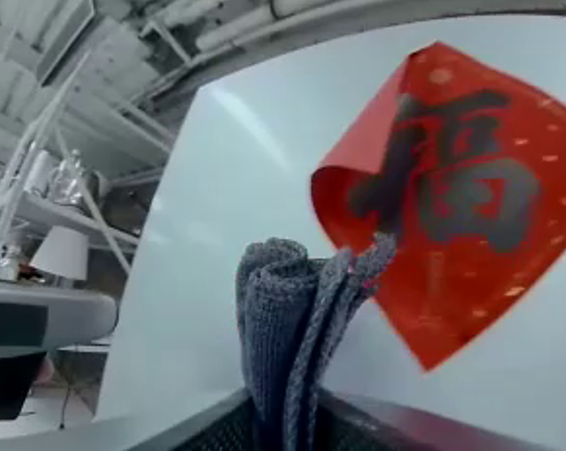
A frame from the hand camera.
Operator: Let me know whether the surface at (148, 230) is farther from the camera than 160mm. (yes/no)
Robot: yes
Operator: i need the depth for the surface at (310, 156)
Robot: 197mm
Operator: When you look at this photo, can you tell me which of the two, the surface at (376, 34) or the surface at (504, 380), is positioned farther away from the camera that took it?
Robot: the surface at (376, 34)
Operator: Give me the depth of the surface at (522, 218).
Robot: 112mm
